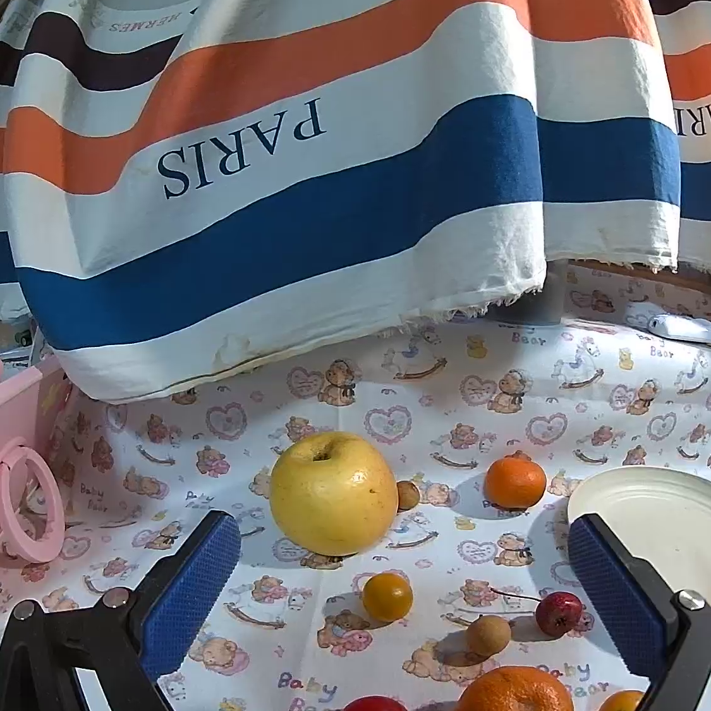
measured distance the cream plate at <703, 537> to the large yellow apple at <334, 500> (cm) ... 29.2
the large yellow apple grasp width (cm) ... 8.2
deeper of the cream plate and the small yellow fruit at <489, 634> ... cream plate
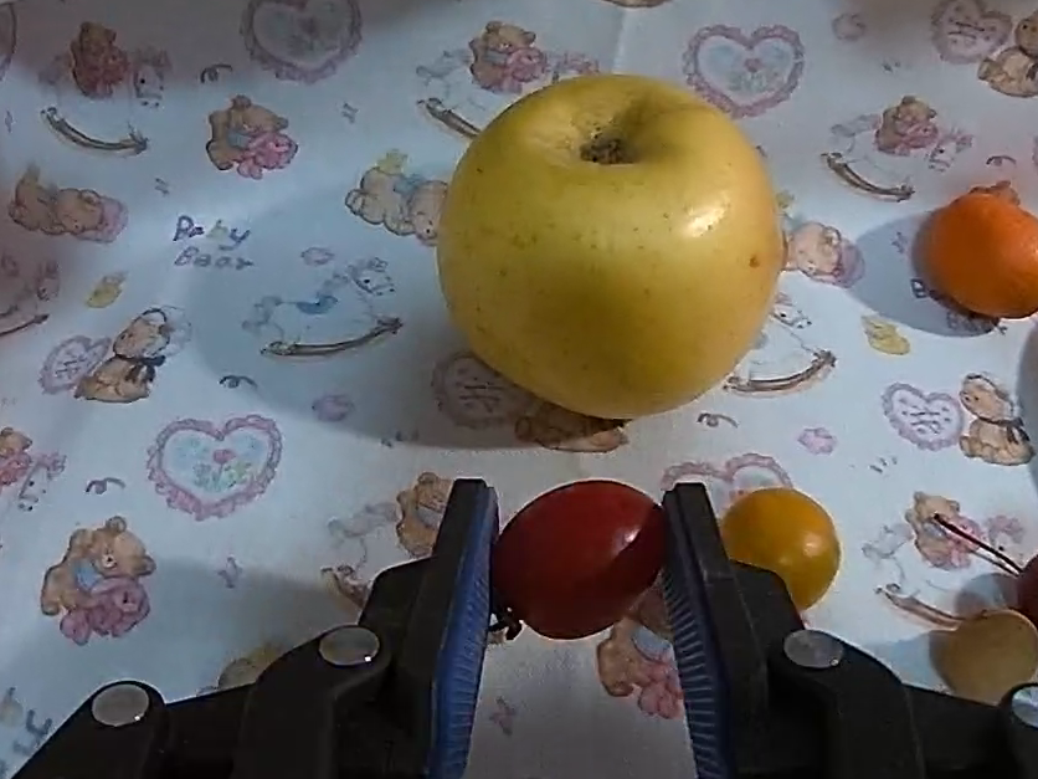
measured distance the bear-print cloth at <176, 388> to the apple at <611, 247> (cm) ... 12.8
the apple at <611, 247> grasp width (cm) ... 7.9
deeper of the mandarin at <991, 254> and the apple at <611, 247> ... mandarin
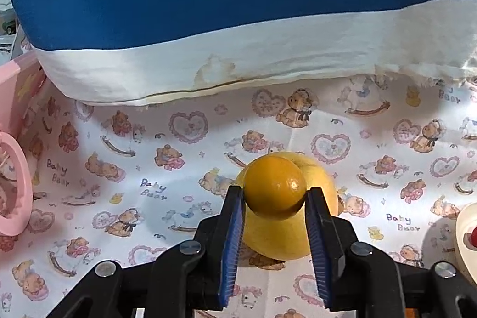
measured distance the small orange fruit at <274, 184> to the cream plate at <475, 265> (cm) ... 24.5
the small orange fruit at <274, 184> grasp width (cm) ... 2.7
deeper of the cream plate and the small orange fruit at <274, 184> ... cream plate
